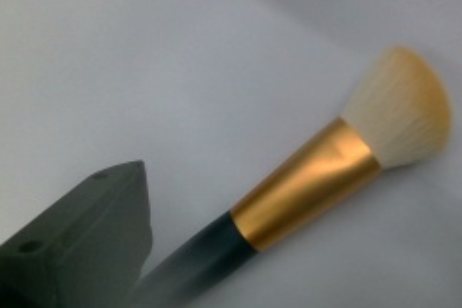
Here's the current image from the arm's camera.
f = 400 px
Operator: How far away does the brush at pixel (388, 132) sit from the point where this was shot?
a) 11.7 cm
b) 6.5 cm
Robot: a)
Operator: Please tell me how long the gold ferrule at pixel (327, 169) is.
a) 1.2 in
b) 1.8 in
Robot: b)
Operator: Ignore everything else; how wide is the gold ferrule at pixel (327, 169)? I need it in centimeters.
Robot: 1.9 cm
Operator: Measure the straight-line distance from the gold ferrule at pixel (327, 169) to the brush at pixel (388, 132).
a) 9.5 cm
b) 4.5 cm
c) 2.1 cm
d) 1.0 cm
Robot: c)
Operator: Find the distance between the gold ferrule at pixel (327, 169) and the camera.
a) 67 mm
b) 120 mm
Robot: b)
